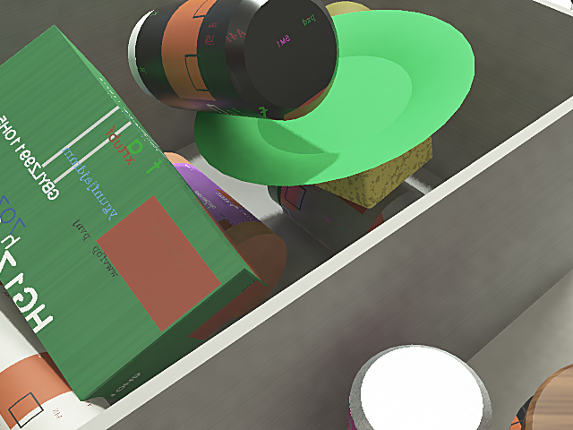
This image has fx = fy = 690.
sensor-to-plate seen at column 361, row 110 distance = 385 millimeters
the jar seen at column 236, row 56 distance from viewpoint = 302 millimeters
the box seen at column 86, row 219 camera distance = 320 millimeters
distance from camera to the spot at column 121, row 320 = 307 millimeters
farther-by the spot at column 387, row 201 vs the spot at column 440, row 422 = 180 millimeters
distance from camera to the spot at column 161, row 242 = 312 millimeters
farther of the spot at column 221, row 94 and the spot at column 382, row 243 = the spot at column 221, row 94
